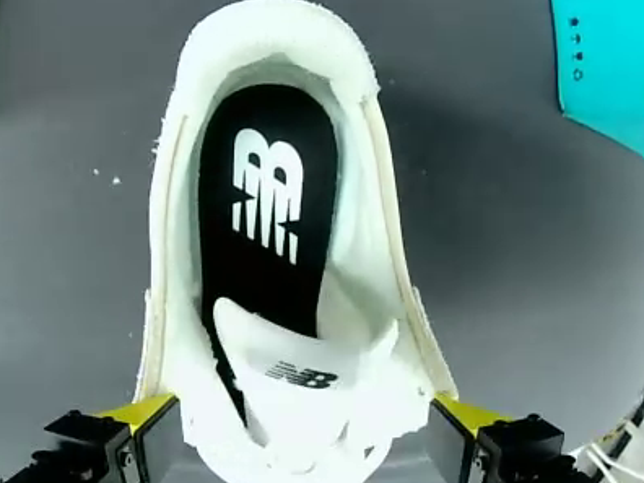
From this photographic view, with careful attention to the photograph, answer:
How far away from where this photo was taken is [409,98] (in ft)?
0.597

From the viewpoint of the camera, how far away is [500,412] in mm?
265

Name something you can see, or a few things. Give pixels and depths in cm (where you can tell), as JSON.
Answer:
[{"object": "tongue", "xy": [301, 386]}, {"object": "black insole", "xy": [267, 213], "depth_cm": 14.6}, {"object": "shoe", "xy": [274, 91], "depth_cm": 12.7}]

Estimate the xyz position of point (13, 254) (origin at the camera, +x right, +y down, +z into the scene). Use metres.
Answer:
(-0.208, 0.002, 0.164)

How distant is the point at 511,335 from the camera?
23.9cm

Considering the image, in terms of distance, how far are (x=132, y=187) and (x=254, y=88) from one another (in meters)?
0.096

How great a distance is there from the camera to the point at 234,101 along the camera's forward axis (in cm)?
12.8

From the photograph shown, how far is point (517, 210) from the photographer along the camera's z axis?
21.1 cm

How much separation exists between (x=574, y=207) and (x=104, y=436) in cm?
30.7

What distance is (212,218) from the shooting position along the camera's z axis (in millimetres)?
144

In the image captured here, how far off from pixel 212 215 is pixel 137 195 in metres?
0.065

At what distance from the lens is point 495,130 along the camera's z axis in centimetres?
19.4

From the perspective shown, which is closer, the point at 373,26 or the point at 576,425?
the point at 373,26

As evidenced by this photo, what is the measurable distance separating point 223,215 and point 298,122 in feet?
0.165

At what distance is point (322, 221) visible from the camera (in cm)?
14.9

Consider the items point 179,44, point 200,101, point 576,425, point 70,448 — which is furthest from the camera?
point 576,425

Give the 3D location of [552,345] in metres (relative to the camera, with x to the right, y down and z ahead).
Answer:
(0.212, 0.088, 0.253)

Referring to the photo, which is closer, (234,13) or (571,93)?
(234,13)
